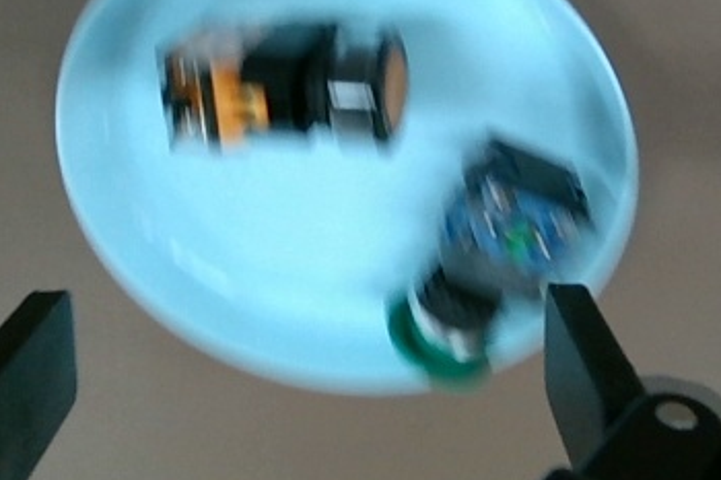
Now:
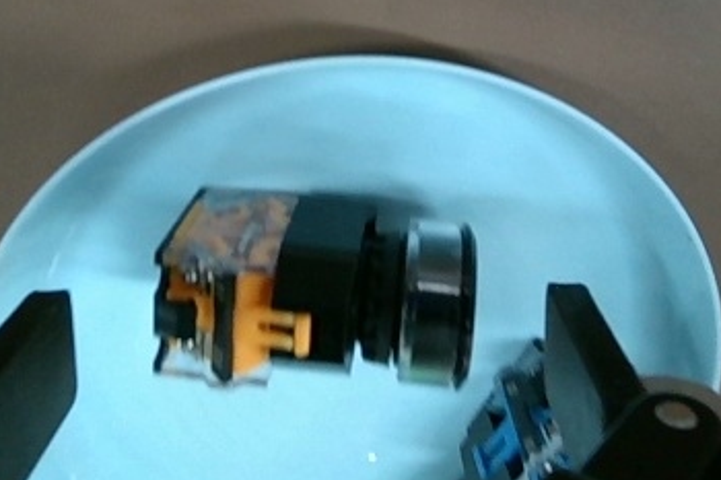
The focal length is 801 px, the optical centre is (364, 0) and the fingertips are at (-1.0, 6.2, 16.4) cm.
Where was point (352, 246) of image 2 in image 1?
[301, 48]
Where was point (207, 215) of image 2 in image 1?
[203, 32]
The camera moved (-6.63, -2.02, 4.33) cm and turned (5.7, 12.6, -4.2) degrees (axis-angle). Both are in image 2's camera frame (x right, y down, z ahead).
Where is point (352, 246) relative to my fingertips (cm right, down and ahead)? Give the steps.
In image 1: (301, 48)
Lens distortion: small
Corrected for the turn = (301, 48) rotated by (-5.7, -12.6, 4.2) degrees = (109, 121)
Parallax in x = 109 − 352 = -243 px
Pixels from centre = 109 − 364 = -255 px
Depth = (focal length × move right − pixels from centre × move ahead) ÷ parallax = (801 × (-6.63) − (-255) × 4.33) ÷ (-243) = (-5310.63 − (-1104.15)) ÷ (-243) = -4206.48 ÷ (-243) = 17.3 cm
Right of the camera = (x − centre x) × depth ÷ focal length = (352 − 364) × 17.3 ÷ 801 = -0.3 cm
Down from the camera = (y − centre y) × depth ÷ focal length = (246 − 0) × 17.3 ÷ 801 = 5.3 cm
Offset = (right, down, depth) − fingertips = (-0.3, 5.3, 17.3) − (-1.0, 6.2, 16.4) = (0.7, -0.9, 0.9) cm
Is that point where the fingertips would close? maybe
